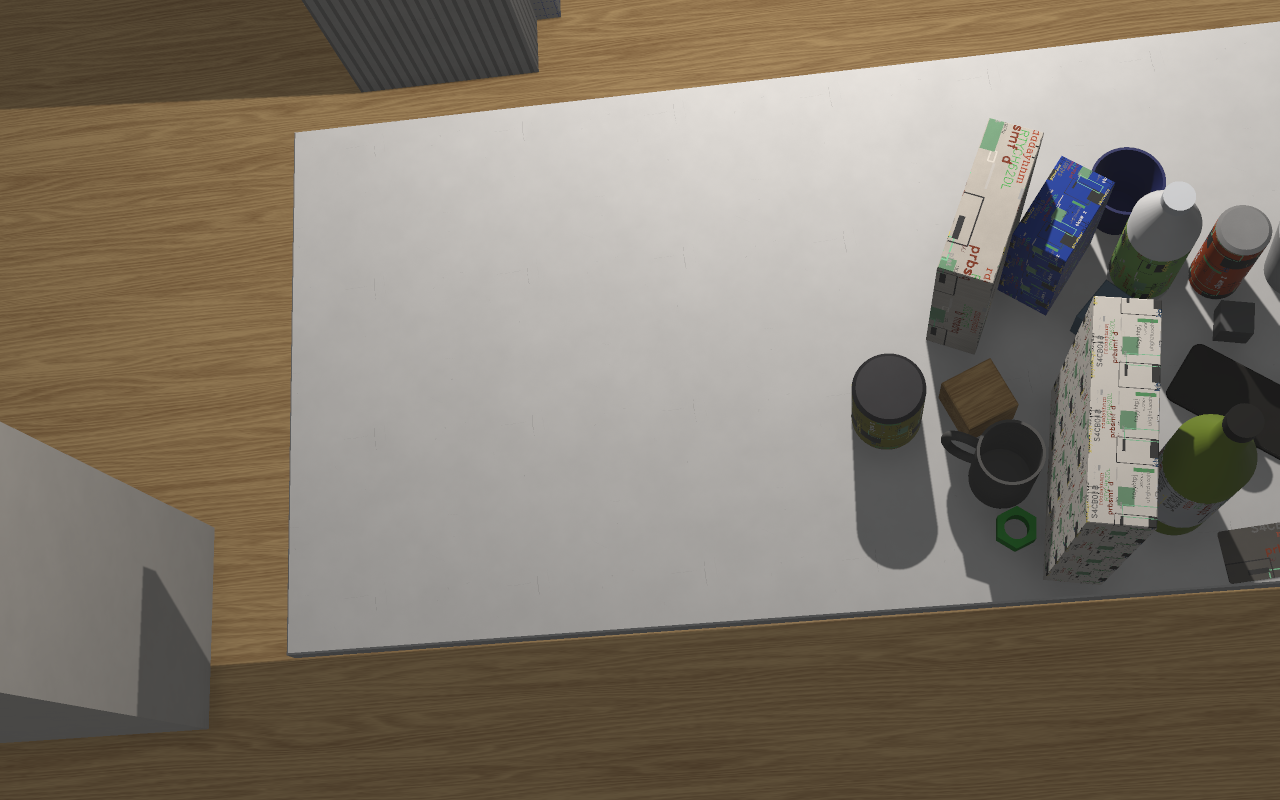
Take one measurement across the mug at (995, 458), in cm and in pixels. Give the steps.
True size ~ 8.1 cm
Edge pixels: (968, 476), (1037, 432)
Apparent size = sqrt((1037 - 968)**2 + (476 - 432)**2) = 82 px
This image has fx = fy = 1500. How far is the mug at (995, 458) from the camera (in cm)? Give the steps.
Distance = focal length * true size / apparent size = 1500 * 8.1 / 82 = 148.2 cm
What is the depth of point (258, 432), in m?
2.709
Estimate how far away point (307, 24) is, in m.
2.939
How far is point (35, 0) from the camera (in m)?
3.040
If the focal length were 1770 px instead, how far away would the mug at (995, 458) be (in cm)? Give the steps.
Distance = focal length * true size / apparent size = 1770 * 8.1 / 82 = 174.8 cm
